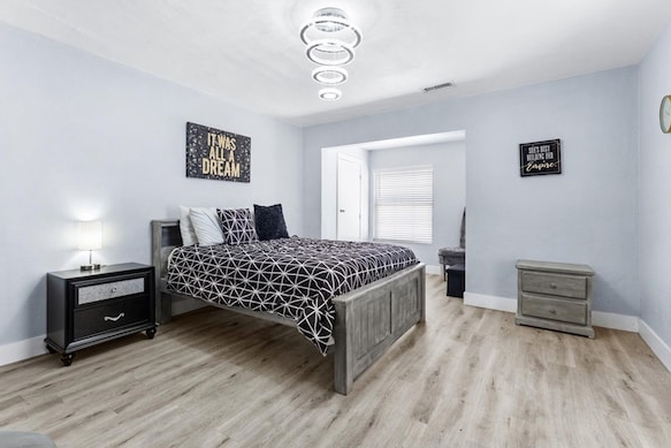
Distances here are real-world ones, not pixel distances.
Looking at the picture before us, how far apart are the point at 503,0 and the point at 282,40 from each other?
1.58 meters

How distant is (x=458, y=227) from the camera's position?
18.9 ft

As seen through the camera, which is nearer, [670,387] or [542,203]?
[670,387]

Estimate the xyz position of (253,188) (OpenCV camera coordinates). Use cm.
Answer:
(-113, -49, 450)

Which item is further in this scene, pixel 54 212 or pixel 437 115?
pixel 437 115

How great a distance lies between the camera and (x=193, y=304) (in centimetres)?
375

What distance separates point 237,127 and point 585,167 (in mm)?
3931

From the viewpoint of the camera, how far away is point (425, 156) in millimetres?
6034

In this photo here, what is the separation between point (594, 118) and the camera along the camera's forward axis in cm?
333

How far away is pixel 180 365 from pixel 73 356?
2.71ft

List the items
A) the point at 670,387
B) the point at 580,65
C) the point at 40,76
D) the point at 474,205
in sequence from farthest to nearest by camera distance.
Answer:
the point at 474,205
the point at 580,65
the point at 40,76
the point at 670,387

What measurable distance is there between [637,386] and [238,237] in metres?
3.41

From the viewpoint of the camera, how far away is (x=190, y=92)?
367cm

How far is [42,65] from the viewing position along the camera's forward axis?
2565 millimetres

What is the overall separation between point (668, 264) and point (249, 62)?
375 centimetres

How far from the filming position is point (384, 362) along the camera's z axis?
2.48 metres

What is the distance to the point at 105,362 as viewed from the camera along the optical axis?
2.41m

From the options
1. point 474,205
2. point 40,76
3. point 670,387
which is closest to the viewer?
point 670,387

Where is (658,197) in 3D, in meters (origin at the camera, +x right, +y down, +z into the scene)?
(2.55, -0.21, 2.66)

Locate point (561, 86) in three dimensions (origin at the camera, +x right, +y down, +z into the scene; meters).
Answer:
(2.32, -1.41, 3.48)

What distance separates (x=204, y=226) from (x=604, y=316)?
409 cm

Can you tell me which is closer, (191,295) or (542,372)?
(542,372)

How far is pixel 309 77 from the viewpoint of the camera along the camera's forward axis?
11.3 feet
